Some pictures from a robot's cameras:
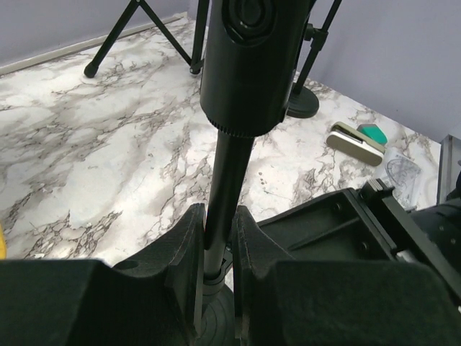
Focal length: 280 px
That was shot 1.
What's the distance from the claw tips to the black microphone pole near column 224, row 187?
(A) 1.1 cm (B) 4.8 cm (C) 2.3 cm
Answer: B
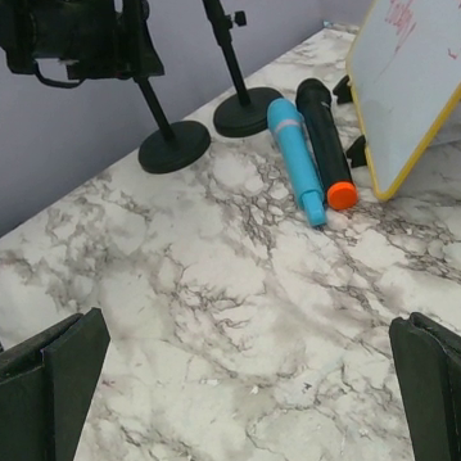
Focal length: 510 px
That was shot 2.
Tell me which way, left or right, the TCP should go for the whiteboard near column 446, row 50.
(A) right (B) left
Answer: A
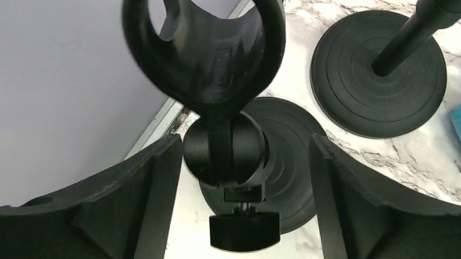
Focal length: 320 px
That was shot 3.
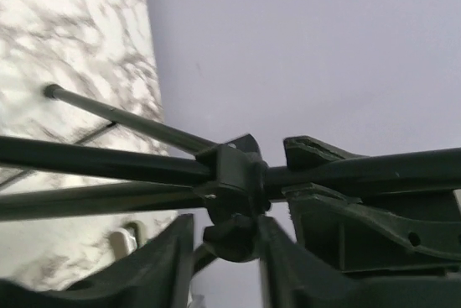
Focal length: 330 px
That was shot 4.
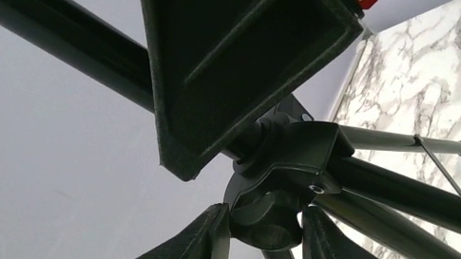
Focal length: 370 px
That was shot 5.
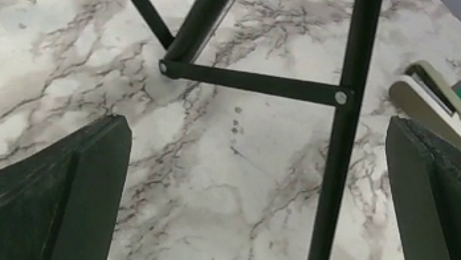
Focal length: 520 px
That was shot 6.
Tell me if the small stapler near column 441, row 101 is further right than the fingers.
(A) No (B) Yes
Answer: B
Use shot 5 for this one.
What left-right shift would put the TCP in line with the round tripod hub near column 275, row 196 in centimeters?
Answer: 0.4 cm right
